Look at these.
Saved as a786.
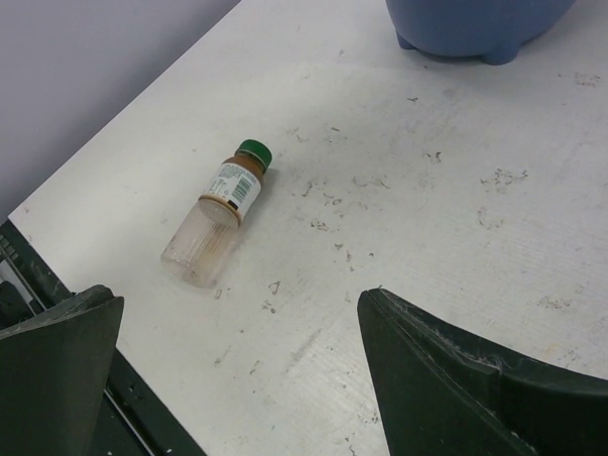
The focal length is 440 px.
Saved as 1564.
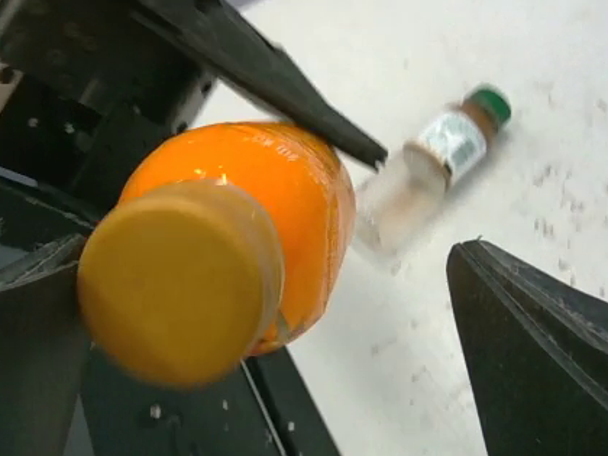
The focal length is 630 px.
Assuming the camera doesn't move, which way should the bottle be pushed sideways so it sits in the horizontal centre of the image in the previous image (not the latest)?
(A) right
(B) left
A
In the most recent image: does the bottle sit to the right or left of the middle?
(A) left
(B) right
B
